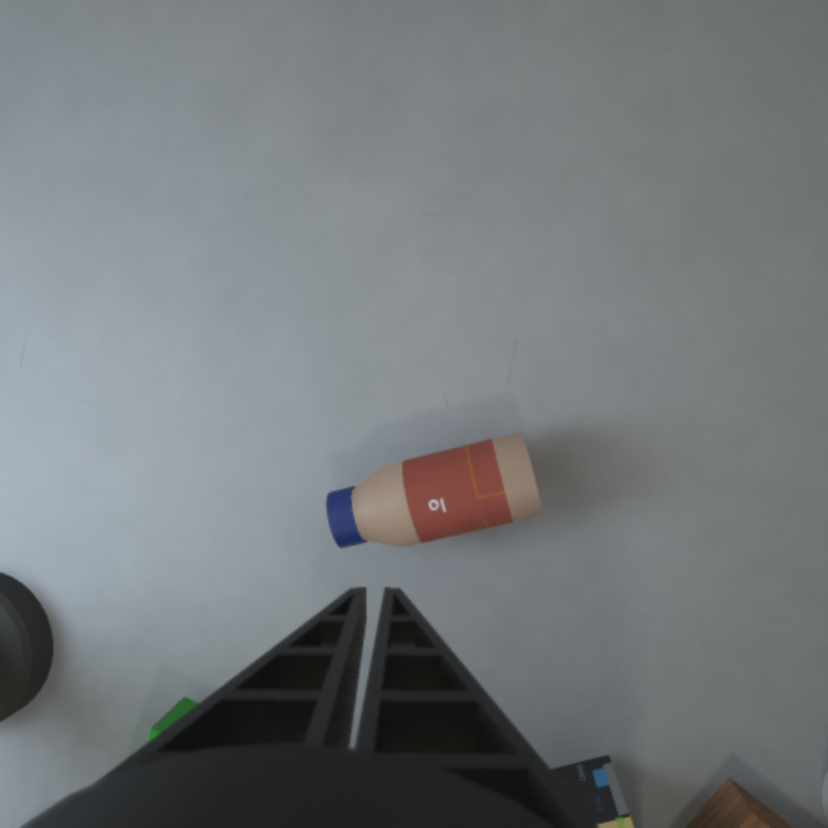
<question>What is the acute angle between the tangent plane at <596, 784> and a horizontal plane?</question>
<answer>90 deg.</answer>
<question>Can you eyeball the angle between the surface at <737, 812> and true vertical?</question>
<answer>0 deg.</answer>
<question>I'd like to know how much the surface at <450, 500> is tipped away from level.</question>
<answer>3 deg.</answer>
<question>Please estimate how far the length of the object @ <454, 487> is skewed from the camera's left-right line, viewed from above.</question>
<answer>14 deg.</answer>
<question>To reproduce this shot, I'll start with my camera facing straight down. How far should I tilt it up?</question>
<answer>7 deg.</answer>
